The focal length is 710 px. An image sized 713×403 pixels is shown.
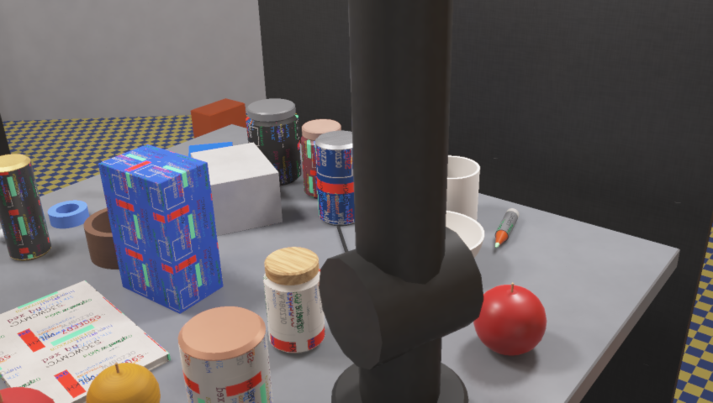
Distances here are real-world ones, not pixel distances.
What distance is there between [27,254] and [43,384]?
0.28 meters

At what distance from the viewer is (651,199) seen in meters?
1.03

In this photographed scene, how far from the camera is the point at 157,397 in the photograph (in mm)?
640

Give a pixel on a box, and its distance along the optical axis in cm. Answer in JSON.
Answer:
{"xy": [163, 226], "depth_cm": 76.5}

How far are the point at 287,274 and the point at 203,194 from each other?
0.17 metres

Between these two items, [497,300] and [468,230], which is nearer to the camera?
[497,300]

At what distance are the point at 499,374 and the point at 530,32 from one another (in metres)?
0.56

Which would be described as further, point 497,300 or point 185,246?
point 185,246

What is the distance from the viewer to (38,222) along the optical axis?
92.1 centimetres

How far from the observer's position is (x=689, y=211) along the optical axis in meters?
1.00

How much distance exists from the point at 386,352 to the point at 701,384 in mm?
1781

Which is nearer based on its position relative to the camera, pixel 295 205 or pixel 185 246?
pixel 185 246

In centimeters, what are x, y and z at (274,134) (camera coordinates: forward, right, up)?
(108.3, -12.6, 10.2)

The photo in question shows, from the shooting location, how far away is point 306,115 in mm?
1416

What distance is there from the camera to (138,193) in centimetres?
77.0

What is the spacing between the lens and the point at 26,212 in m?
0.90

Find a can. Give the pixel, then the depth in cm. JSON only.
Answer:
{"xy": [22, 210], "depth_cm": 90.0}

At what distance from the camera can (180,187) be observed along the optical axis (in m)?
0.77

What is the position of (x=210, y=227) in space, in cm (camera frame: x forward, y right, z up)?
(82.0, -16.9, -3.0)
